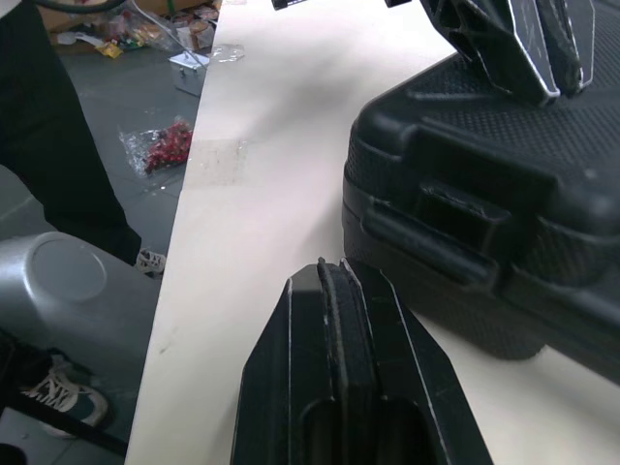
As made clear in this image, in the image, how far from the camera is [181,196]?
0.168 metres

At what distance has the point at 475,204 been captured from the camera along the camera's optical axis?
3.21 inches

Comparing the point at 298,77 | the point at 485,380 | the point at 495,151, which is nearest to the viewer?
the point at 495,151

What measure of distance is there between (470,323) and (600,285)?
0.108 feet

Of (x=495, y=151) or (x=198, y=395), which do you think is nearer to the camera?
(x=495, y=151)

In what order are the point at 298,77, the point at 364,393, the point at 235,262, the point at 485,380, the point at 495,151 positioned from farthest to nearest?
the point at 298,77
the point at 235,262
the point at 485,380
the point at 495,151
the point at 364,393

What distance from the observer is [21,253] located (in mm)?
259

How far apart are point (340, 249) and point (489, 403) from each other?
0.220ft

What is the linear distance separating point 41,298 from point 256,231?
7.70 inches

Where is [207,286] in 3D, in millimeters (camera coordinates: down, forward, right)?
(17, 130, -34)

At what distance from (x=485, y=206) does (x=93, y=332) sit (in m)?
0.297

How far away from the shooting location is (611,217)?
0.220 feet

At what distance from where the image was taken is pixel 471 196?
8.3 centimetres

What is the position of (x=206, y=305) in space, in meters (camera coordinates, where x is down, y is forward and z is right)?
(0.023, 0.124, -0.033)

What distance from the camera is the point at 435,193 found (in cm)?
8.7

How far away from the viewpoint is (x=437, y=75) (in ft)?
0.336

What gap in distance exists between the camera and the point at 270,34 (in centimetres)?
32.5

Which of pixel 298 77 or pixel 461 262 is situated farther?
pixel 298 77

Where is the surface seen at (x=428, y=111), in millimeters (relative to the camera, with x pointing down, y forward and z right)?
(-29, 90, 28)

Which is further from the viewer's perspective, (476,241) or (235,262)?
(235,262)

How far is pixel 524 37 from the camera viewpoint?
0.276ft

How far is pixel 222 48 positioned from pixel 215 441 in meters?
0.290

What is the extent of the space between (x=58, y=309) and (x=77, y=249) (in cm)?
5.1
